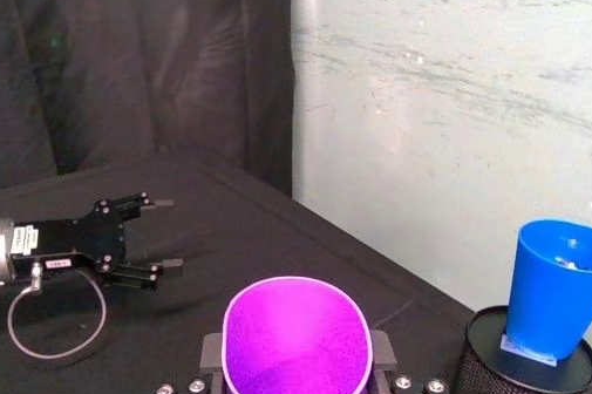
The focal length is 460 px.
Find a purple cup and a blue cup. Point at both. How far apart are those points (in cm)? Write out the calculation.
Purple cup: pixel (299, 354), depth ≈ 17.4 cm
Blue cup: pixel (560, 283), depth ≈ 28.0 cm
Difference across the image ≈ 16.9 cm
Depth difference = 28.0 - 17.4 = 10.6 cm
Straight-line distance = √(difference across the image² + depth difference²) = √(16.9² + 10.6²) = 19.9 cm
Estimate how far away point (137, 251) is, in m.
0.608
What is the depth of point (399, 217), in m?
0.928
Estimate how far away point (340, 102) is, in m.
0.988
